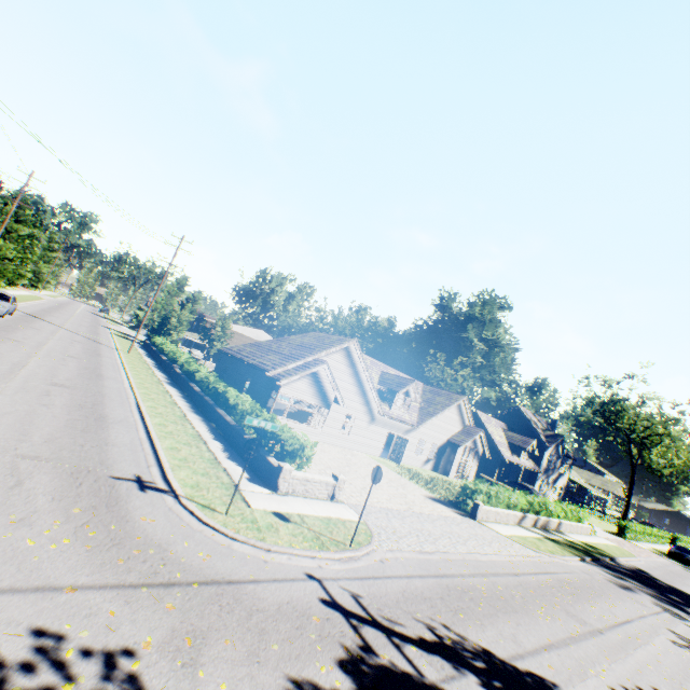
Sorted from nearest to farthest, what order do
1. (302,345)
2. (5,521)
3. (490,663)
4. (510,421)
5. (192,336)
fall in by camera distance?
(5,521) → (490,663) → (302,345) → (510,421) → (192,336)

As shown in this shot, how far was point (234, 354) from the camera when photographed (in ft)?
88.8

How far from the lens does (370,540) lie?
10.6m

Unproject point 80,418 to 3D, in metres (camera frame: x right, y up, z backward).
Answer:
(-8.85, -2.47, -11.53)

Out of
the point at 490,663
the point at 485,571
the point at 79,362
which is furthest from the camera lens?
the point at 79,362

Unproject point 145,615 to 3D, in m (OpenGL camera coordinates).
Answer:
(-2.90, -3.91, -5.00)

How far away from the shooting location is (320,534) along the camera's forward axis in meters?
9.67

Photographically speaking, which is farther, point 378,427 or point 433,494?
point 378,427

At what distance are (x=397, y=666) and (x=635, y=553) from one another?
36955mm

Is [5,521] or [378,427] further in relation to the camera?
[378,427]

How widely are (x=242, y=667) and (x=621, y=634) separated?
13137 millimetres

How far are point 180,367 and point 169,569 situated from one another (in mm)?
24781

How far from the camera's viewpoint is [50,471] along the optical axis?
7742 millimetres

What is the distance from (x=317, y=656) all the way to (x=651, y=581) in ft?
88.0

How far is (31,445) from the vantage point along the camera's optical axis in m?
8.55

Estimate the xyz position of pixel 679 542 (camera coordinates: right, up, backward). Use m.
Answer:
(55.07, -32.54, -56.75)

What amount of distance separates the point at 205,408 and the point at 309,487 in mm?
9606

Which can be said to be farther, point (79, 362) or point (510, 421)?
point (510, 421)

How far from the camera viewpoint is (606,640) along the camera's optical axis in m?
10.2

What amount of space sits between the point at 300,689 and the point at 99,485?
6154mm

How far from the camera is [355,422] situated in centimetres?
2641

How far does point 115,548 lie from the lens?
6121 mm

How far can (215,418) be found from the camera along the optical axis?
17625 millimetres
